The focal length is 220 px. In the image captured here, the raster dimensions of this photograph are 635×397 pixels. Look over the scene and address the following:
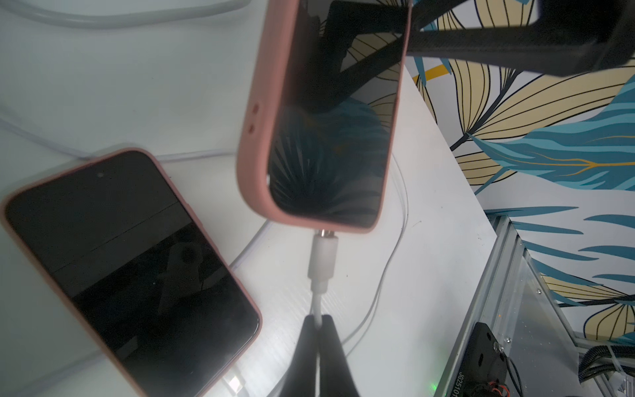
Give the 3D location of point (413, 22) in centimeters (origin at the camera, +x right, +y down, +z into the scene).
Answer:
(4.9, -8.2, 11.2)

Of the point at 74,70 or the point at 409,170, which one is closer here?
the point at 74,70

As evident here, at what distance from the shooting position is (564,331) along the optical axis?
42.7cm

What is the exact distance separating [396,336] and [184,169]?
25.3 cm

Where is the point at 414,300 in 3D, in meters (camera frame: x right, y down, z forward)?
(0.114, 0.113, 0.260)

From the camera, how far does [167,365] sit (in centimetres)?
13.3

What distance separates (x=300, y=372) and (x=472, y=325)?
0.34 metres

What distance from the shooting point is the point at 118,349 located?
0.406ft

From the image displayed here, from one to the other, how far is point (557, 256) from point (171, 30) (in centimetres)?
64.3

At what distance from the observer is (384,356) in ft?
0.73

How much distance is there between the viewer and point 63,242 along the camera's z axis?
0.12 meters

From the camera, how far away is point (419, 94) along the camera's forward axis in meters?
0.36

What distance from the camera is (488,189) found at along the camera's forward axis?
1.387 feet

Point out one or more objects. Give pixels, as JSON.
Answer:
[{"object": "white plug", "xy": [323, 255]}, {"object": "cable", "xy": [316, 301]}]

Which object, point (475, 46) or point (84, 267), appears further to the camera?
point (84, 267)

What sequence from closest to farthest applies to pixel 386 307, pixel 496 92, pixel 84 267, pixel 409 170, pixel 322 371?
1. pixel 322 371
2. pixel 84 267
3. pixel 386 307
4. pixel 409 170
5. pixel 496 92

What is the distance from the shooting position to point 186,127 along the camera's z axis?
7.00 inches

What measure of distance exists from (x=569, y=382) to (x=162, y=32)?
2.465 ft
